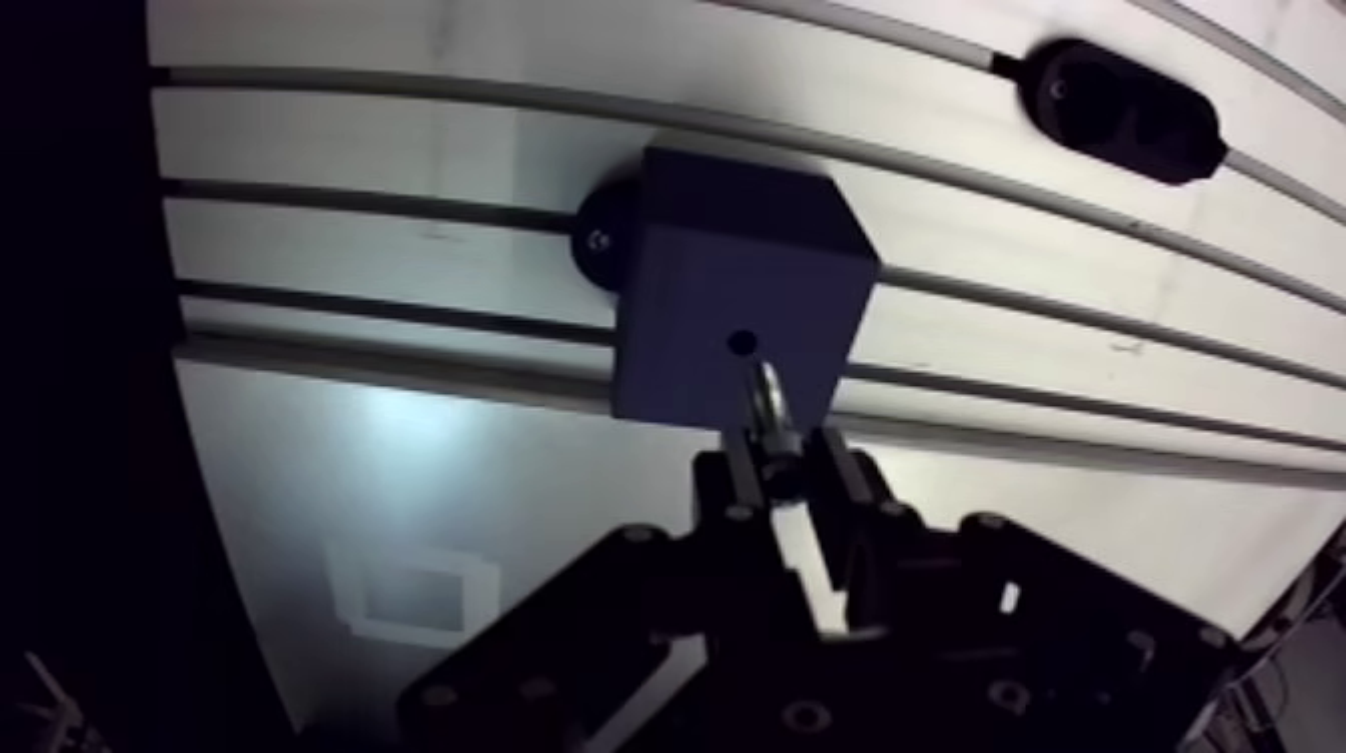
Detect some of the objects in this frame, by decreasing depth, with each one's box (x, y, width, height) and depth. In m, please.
- black oval device: [1016, 38, 212, 146]; 0.246 m
- dark purple box: [613, 148, 266, 281]; 0.227 m

